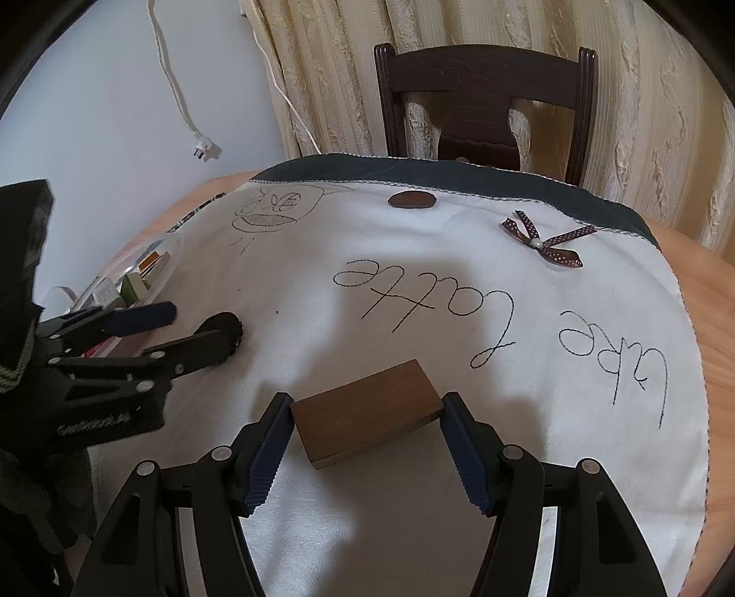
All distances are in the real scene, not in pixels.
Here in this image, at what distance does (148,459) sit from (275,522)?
4.02 inches

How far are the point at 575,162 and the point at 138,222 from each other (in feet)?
2.838

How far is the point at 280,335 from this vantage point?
0.177 m

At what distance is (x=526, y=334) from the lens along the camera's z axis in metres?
0.145

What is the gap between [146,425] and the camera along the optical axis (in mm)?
80

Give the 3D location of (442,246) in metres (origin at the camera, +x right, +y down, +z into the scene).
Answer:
(0.056, -0.059, 0.209)

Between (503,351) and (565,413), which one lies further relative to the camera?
(503,351)

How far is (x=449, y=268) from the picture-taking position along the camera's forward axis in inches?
7.53

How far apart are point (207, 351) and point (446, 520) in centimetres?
14.5

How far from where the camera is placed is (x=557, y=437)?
4.13 inches

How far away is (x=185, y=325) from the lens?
0.202 m

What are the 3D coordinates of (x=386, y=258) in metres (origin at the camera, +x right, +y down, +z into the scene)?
(0.013, -0.048, 0.211)

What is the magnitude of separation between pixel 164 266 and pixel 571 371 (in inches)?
14.15

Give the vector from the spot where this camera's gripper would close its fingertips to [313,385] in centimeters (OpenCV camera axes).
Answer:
(-3.2, -0.2, 2.0)

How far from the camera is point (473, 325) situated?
0.516 ft

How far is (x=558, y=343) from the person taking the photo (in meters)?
0.136

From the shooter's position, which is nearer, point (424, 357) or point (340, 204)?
point (424, 357)

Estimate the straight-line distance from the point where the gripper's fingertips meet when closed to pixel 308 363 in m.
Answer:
0.049

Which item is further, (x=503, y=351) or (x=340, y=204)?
(x=340, y=204)

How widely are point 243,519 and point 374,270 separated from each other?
17.9cm

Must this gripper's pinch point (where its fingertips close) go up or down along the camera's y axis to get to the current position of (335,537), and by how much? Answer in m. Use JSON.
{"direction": "down", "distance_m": 0.055}

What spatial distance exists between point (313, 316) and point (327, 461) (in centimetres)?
10.3

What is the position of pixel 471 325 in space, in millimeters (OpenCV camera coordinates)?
(59, 1, 157)

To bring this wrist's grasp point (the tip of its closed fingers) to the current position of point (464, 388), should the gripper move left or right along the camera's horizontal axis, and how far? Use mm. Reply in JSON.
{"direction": "right", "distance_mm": 46}

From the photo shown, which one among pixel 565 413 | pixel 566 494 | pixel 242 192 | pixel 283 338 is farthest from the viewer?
pixel 242 192

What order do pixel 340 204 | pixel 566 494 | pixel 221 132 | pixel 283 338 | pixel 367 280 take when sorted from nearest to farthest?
pixel 566 494, pixel 283 338, pixel 367 280, pixel 340 204, pixel 221 132

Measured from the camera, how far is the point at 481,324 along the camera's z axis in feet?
0.513
